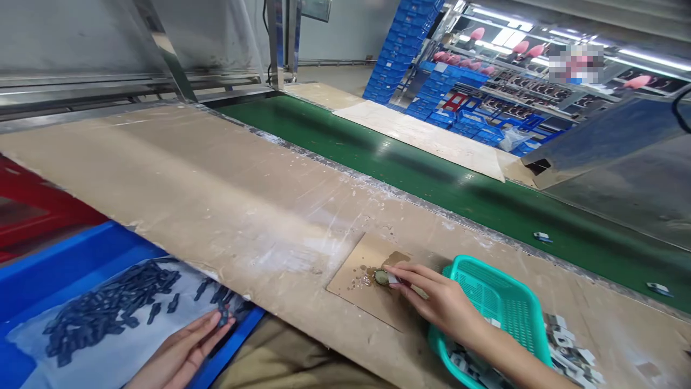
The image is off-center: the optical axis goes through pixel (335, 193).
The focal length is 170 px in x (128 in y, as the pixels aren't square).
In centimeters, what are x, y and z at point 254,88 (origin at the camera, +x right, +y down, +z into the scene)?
(-36.9, -63.3, 77.8)

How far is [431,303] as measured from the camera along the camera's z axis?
22.3 centimetres

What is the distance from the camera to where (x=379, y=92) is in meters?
2.648

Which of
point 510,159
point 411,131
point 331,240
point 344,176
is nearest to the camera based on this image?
point 331,240

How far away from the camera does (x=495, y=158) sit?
856 millimetres

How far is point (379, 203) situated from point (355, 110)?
2.350ft

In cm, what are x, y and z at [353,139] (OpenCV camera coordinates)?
(6.6, -27.4, 65.3)

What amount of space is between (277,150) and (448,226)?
1.781ft

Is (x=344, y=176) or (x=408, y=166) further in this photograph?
(x=408, y=166)

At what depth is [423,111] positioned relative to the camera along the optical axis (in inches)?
106.86

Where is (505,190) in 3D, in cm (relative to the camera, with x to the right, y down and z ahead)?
(64.8, -2.1, 65.4)

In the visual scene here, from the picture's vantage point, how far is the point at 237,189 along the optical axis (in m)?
0.376

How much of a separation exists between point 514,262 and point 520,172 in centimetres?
68.4

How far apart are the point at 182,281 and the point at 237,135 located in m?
0.523

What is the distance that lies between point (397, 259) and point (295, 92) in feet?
3.334

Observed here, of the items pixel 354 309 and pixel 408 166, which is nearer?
pixel 354 309

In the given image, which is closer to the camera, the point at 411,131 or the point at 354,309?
the point at 354,309

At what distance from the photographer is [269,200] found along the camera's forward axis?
1.234ft

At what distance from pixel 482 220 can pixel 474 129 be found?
11.166ft

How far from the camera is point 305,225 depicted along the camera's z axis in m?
0.355

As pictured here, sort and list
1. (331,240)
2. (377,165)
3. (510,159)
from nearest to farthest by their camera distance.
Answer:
(331,240) → (377,165) → (510,159)

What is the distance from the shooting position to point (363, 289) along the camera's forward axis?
291 millimetres

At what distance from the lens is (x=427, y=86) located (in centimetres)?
236.3
